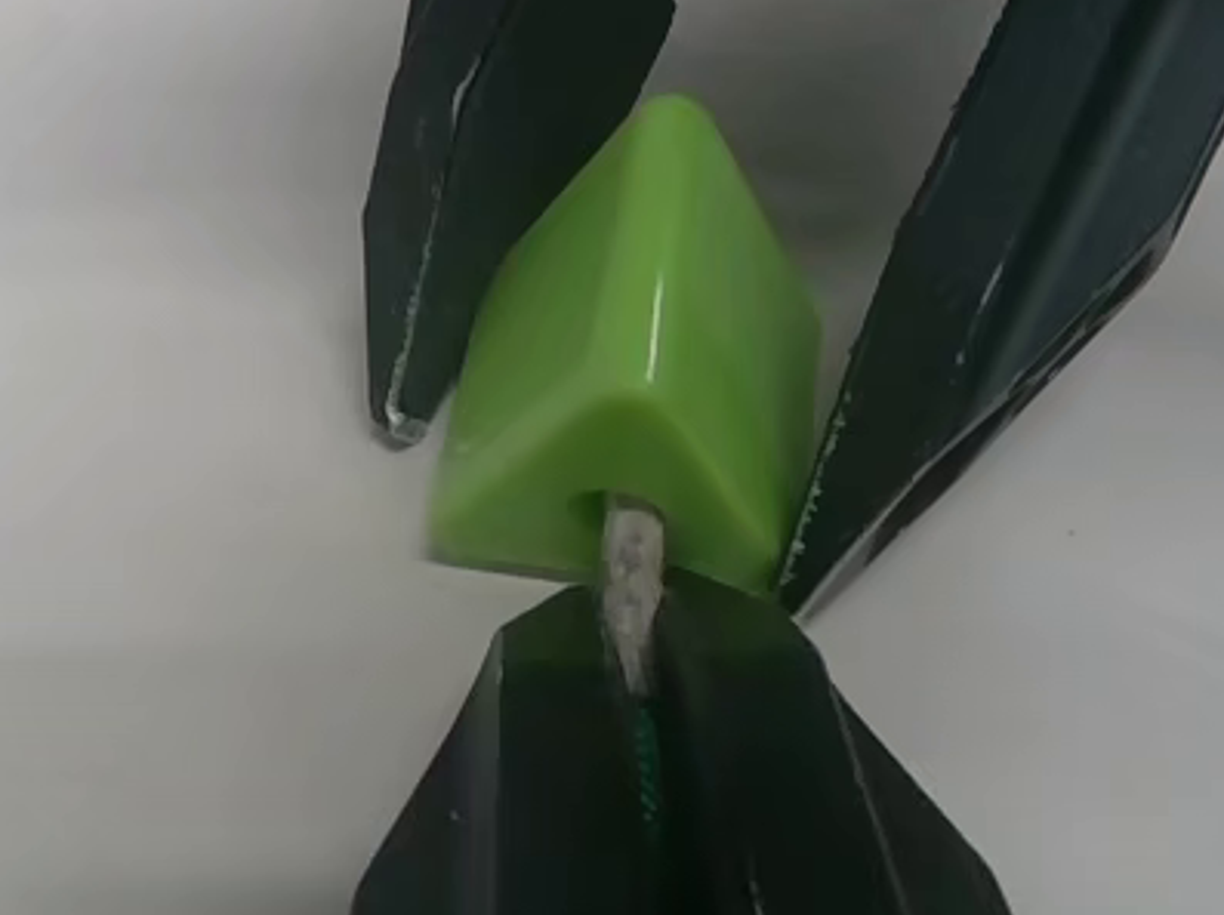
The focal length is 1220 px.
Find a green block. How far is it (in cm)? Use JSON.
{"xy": [645, 343], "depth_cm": 9.1}
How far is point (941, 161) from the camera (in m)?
0.088
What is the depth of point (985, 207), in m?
0.084
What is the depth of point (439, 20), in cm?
10.6
